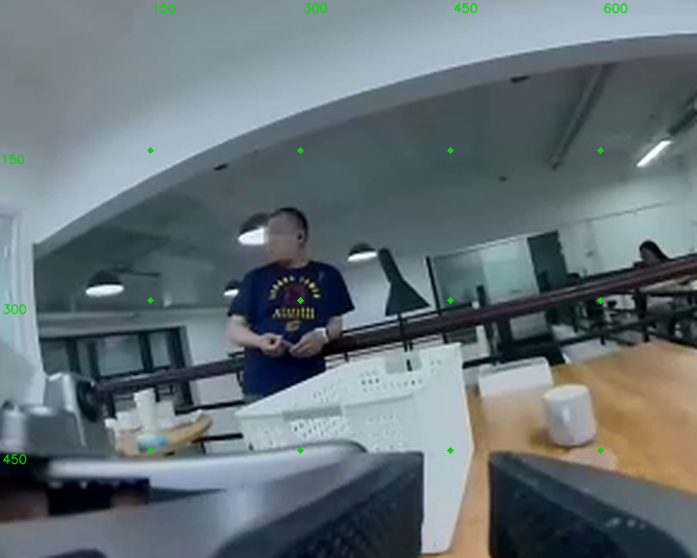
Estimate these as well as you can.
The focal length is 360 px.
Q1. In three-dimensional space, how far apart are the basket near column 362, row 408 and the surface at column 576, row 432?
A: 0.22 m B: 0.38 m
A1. B

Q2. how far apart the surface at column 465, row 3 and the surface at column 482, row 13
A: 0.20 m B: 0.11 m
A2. B

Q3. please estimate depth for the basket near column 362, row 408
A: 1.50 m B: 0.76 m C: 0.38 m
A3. C

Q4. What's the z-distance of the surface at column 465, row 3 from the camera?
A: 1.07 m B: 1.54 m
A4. B

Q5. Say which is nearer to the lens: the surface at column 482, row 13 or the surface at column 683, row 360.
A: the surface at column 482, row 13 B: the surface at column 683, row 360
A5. B

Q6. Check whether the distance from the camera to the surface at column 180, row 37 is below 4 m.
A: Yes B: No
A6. A

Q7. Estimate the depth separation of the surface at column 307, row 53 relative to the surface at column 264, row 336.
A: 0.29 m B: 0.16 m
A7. A

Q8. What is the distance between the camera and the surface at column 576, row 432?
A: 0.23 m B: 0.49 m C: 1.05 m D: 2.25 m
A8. B

